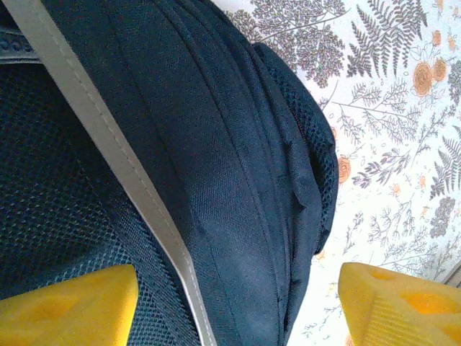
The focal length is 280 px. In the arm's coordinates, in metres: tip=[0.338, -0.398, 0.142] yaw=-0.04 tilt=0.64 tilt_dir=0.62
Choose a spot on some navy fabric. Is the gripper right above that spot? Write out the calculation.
Navy fabric: pixel (227, 133)
Spot straight below the gripper: (203, 250)
Offset right in the image ≈ 0.011 m
Offset up in the image ≈ 0.049 m
Image right, in the arm's axes = (cos(yaw), sin(yaw)) = (cos(-0.04), sin(-0.04)) = (0.999, -0.040)
Image up, in the arm's axes = (-sin(yaw), cos(yaw)) = (0.040, 0.999)
Move = offset right × image right + offset up × image up = 0.011 × (0.999, -0.040) + 0.049 × (0.040, 0.999) = (0.013, 0.049) m
New position = tip + move = (0.338, -0.398) + (0.013, 0.049) = (0.351, -0.349) m
Length of the move = √(0.013² + 0.049²) = 0.051 m
Lined up (within 0.02 m)? 0.051 ≥ 0.02, so no
